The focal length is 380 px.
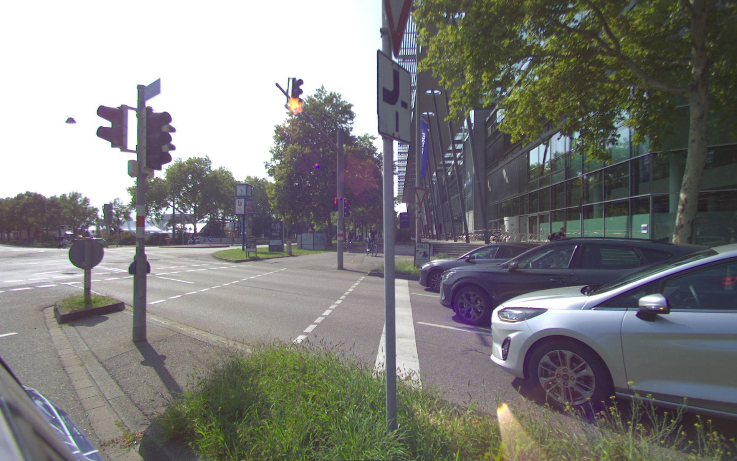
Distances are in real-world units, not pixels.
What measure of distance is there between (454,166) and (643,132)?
2252 cm

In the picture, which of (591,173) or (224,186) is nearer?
(591,173)

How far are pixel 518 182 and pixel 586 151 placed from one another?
25446 mm

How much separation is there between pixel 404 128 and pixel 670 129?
14.6 meters

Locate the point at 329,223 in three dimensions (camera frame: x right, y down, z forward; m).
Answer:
(-3.89, -0.61, 44.75)

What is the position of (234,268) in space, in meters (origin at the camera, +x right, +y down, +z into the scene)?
(-6.39, 1.90, 19.02)

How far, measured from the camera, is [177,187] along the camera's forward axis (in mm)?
73406

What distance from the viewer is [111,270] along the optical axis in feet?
54.5

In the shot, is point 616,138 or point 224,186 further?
point 224,186

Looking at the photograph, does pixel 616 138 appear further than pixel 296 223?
No

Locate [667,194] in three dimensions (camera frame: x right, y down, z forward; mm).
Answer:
(14445, -1618, 18133)

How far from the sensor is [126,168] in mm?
5298

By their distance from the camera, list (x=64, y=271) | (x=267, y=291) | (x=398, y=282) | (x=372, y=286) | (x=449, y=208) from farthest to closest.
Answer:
1. (x=449, y=208)
2. (x=64, y=271)
3. (x=398, y=282)
4. (x=372, y=286)
5. (x=267, y=291)

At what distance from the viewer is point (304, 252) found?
32440 mm

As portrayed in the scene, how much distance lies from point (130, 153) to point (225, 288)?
6807 millimetres

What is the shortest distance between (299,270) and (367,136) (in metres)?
16.8

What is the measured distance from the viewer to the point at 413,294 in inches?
424

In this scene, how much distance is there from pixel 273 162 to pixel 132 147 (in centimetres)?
3970

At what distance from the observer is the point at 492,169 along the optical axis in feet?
174

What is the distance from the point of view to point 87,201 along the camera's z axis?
72.6 metres

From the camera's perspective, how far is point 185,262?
73.6 ft

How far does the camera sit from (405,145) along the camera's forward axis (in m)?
2.12

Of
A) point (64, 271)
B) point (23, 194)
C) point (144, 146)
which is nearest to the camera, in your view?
point (144, 146)
